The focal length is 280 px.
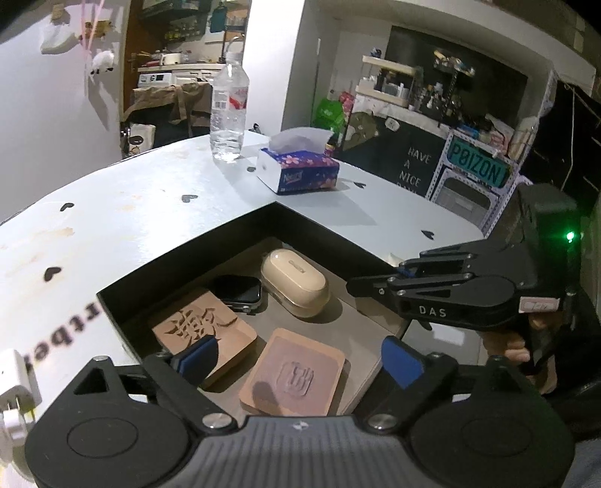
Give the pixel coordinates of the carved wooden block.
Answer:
[204,330]

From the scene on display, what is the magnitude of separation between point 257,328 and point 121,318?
118 mm

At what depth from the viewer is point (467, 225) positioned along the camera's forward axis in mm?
505

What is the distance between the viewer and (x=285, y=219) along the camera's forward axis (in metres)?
0.283

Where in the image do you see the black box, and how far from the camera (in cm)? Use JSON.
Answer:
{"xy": [180, 258], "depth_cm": 21.5}

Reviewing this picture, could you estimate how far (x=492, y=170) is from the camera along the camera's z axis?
3.643ft

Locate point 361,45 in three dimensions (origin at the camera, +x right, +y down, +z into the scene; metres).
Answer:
(0.445, -1.638, 1.476)

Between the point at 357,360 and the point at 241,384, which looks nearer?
the point at 241,384

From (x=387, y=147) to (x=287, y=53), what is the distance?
2.848 feet

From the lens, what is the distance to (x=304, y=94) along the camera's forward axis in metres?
1.613

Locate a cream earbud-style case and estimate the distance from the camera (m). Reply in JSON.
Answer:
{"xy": [295, 287], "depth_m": 0.241}

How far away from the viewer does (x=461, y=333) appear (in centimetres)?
28.3

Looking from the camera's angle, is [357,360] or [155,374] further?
[357,360]

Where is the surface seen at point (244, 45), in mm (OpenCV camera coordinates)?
(-384, -1582, 1434)

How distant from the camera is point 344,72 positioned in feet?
5.502

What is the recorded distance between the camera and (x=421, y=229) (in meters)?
0.442

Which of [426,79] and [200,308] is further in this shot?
[426,79]

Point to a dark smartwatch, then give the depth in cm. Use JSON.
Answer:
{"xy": [238, 293], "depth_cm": 25.4}

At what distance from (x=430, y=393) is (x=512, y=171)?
60.47 inches

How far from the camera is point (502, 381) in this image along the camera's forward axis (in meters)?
0.071

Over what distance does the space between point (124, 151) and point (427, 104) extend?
1.501m
